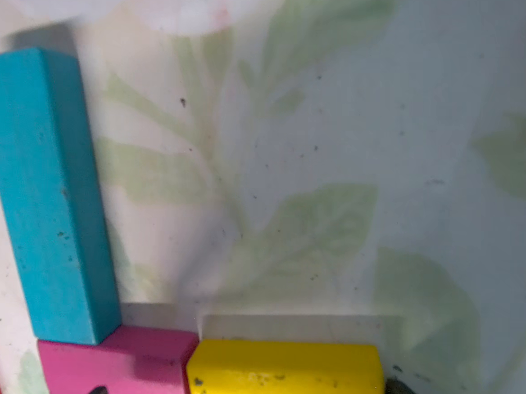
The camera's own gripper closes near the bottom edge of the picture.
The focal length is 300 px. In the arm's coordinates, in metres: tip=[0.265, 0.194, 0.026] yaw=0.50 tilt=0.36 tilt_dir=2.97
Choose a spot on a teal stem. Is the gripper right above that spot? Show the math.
Teal stem: pixel (43, 195)
Spot straight below the gripper: (239, 392)
Error right in the picture ≈ -0.066 m
Error up in the picture ≈ 0.056 m
Picture right, in the arm's axes = (cos(yaw), sin(yaw)) = (cos(0.50), sin(0.50)) = (0.878, 0.479)
Picture up, in the arm's axes = (-sin(yaw), cos(yaw)) = (-0.479, 0.878)
Move = error right · picture right + error up · picture up = -0.066 · (0.878, 0.479) + 0.056 · (-0.479, 0.878) = (-0.085, 0.018) m
Target = tip + move = (0.265, 0.194) + (-0.085, 0.018) = (0.180, 0.212) m
Length of the move = √((-0.085)² + 0.018²) = 0.087 m
Lined up (within 0.02 m)? 0.087 ≥ 0.02, so no
